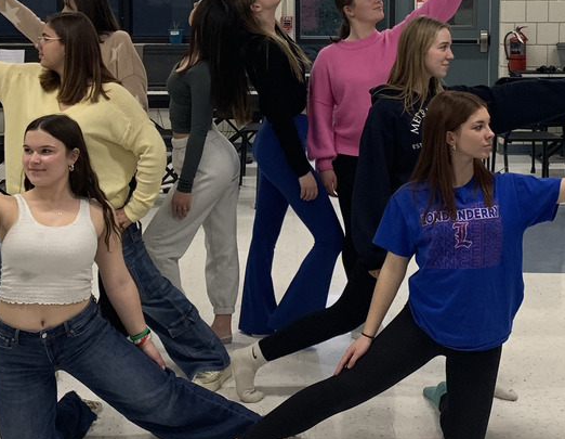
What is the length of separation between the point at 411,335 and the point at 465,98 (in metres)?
0.74

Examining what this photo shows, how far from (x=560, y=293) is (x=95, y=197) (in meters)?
3.16

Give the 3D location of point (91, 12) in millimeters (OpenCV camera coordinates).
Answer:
(-703, -760, 4218)

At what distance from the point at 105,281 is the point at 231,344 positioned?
1514 millimetres

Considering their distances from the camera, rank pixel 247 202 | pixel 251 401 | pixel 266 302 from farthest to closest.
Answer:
pixel 247 202 → pixel 266 302 → pixel 251 401

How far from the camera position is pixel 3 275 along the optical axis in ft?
10.9

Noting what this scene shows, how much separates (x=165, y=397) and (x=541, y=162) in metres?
7.62

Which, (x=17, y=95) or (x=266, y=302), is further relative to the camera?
(x=266, y=302)

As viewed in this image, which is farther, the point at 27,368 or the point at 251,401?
the point at 251,401

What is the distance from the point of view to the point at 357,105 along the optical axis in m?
4.35

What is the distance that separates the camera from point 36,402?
11.4ft

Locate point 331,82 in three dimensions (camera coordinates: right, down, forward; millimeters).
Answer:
(190, -526, 4431)

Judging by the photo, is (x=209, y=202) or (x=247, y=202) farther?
(x=247, y=202)

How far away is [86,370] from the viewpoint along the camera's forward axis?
3.44 m

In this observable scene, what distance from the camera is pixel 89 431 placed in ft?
13.0

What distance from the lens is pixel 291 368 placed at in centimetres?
467

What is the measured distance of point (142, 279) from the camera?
4.07 m

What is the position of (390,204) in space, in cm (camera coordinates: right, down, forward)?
(33, -5, 349)

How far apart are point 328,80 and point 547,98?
92 centimetres

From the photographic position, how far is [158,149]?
3.88m

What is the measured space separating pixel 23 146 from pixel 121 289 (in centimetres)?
57

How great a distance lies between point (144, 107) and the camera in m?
4.52

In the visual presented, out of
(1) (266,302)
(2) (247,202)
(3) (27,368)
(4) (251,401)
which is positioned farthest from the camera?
(2) (247,202)
